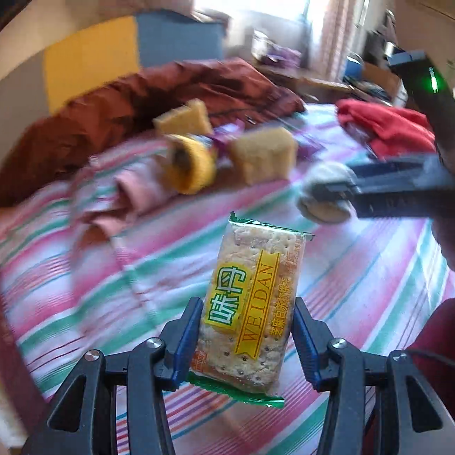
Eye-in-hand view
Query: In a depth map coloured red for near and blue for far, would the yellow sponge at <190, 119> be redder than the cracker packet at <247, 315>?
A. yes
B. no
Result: B
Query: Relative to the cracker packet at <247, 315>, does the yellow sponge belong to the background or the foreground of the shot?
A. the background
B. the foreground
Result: A
